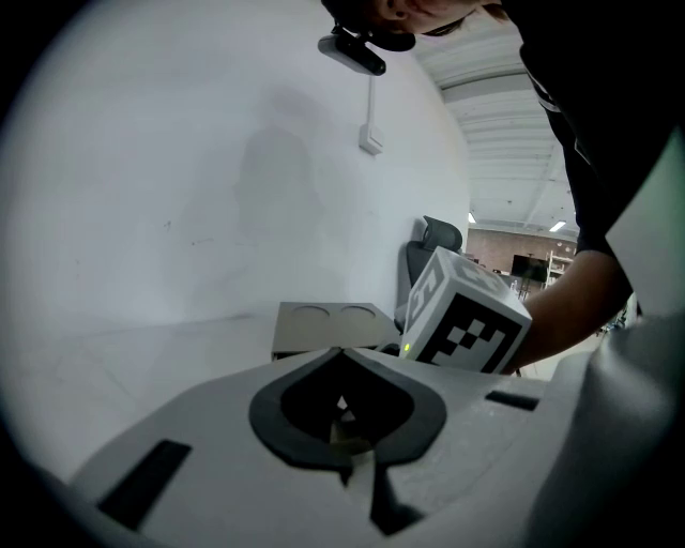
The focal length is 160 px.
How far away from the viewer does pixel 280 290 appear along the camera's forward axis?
0.41m

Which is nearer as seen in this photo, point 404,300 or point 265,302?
point 265,302

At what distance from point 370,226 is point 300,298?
1.145ft

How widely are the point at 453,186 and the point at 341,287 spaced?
1317mm

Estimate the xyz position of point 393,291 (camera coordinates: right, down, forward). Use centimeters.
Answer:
(25.0, 10.9, 77.3)

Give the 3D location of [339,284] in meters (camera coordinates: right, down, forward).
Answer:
(-0.010, 0.048, 0.531)

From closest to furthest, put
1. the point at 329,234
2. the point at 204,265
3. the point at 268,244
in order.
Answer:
the point at 204,265 → the point at 268,244 → the point at 329,234

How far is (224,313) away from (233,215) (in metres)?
0.23

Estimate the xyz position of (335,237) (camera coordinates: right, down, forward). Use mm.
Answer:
(-22, -99, 479)

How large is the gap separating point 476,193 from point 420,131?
383.2cm

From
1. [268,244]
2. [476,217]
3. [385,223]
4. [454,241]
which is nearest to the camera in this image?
[268,244]

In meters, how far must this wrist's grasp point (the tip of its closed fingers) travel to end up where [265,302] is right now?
0.34

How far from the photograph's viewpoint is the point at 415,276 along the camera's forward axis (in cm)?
70.7

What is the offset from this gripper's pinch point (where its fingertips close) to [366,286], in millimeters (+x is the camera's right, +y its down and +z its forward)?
(85, 12, 516)

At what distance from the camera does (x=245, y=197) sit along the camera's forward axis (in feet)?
0.99

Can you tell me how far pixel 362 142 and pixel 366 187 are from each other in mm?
156

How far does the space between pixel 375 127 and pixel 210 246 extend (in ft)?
1.92

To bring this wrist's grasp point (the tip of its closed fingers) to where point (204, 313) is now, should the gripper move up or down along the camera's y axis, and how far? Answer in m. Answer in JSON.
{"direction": "down", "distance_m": 0.045}

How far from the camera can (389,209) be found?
614 mm

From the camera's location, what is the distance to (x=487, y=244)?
4.32 metres

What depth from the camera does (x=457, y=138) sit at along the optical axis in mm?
1098

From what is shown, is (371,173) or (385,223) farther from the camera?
(385,223)

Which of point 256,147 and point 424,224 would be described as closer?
point 256,147

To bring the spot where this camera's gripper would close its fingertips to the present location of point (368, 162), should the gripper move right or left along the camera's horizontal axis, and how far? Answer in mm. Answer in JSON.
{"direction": "right", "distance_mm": 81}

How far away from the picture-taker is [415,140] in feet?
2.13

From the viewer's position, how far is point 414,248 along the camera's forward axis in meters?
0.70

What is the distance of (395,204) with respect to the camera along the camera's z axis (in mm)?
637
